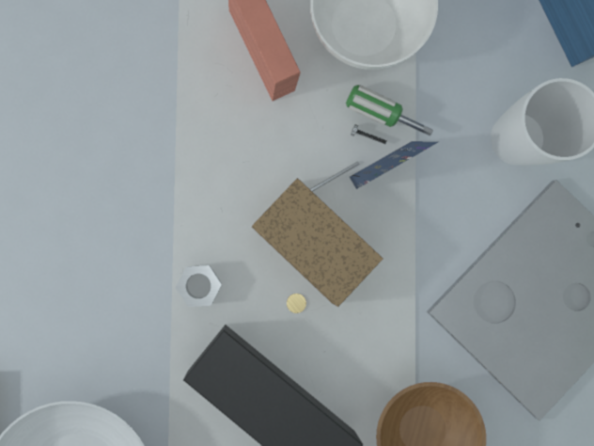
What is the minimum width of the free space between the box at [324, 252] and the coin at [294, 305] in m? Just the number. 0.014
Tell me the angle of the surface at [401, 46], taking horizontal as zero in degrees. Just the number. 54
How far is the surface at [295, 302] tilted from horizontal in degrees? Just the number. 0
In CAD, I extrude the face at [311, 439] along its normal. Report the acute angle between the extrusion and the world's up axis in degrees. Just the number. 0
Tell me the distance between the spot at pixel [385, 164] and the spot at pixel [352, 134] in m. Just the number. 0.050
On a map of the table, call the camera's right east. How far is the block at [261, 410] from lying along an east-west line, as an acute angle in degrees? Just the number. 39
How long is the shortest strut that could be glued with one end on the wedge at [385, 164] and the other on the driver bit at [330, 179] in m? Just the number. 0.006
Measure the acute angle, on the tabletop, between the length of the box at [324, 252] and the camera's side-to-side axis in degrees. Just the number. 43
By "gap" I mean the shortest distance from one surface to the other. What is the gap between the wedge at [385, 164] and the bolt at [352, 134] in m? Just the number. 0.011
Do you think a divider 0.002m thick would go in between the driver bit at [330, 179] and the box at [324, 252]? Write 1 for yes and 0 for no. 1
